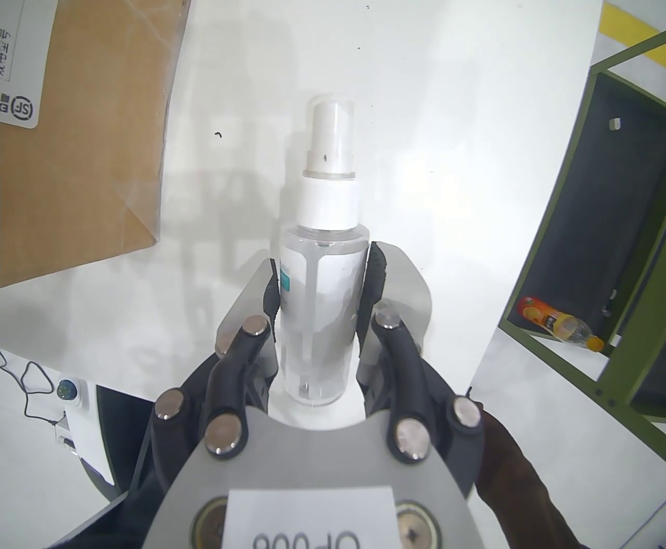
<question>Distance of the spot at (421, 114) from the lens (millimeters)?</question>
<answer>Roughly 131 mm from the viewpoint.</answer>
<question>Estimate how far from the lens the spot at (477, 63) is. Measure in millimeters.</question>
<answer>Approximately 123 mm.</answer>
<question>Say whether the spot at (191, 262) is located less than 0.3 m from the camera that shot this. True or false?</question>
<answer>true</answer>
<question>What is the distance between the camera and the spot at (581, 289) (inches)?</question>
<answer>Depth: 25.0 in.</answer>
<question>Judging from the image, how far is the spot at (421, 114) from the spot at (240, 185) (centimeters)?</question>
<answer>Close to 11.1 cm.</answer>
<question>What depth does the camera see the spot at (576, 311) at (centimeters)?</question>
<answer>It's roughly 65.1 cm from the lens.</answer>
